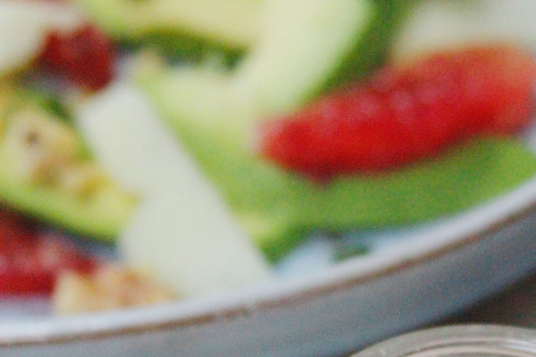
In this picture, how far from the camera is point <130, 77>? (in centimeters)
36.4 cm
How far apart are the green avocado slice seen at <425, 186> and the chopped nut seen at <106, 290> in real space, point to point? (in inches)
2.5 in
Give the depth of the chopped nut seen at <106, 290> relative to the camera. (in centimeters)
32.1 cm
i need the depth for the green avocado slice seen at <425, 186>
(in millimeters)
332 mm
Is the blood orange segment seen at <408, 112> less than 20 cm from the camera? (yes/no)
no
